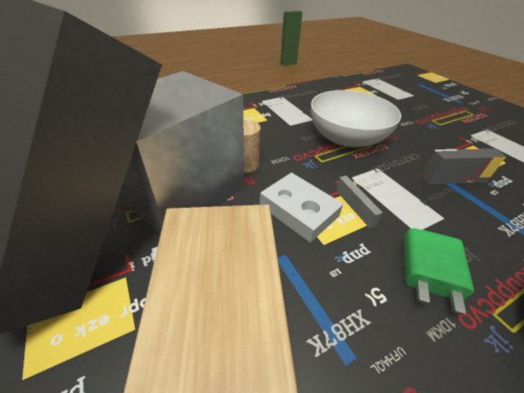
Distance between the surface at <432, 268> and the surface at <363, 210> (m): 0.070 metres
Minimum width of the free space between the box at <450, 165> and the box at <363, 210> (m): 0.092 metres
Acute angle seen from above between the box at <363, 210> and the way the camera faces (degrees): 24°
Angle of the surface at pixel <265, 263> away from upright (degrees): 90°
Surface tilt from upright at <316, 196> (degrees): 89°
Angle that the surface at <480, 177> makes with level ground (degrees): 90°
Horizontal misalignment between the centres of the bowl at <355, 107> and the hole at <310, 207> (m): 0.161 metres
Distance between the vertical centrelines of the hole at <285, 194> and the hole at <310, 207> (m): 0.027 metres
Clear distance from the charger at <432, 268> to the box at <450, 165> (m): 0.089 metres
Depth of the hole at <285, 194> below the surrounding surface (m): 0.006 metres
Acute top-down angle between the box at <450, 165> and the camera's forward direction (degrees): 83°
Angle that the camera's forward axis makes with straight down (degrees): 47°
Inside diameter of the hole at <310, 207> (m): 0.016 metres
